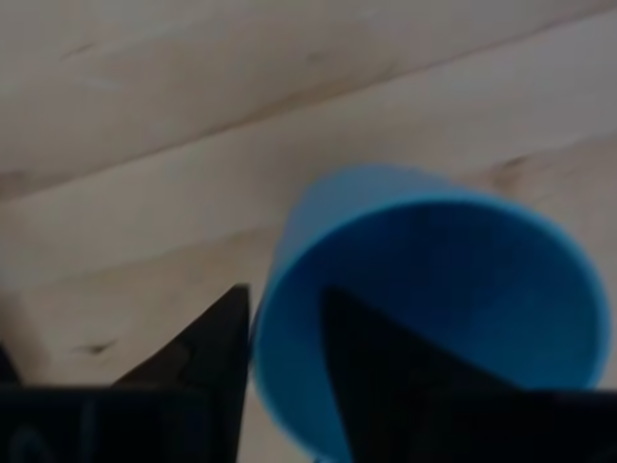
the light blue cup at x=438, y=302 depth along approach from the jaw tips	38 mm
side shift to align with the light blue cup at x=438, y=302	right: 60 mm
